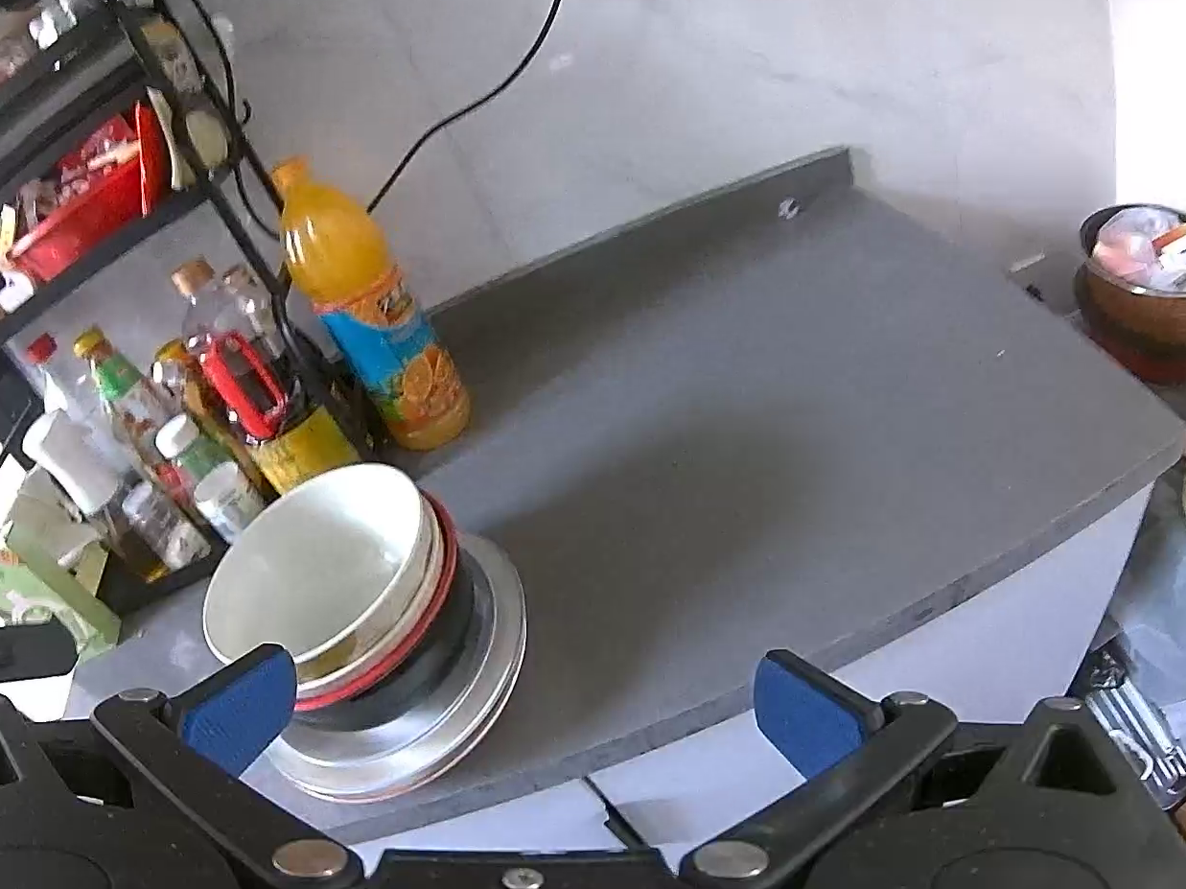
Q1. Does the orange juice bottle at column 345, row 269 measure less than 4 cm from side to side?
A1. no

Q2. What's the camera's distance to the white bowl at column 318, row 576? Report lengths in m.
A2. 0.453 m

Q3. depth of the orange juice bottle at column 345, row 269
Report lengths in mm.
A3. 530 mm

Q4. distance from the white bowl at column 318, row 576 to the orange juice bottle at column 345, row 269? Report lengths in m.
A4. 0.240 m

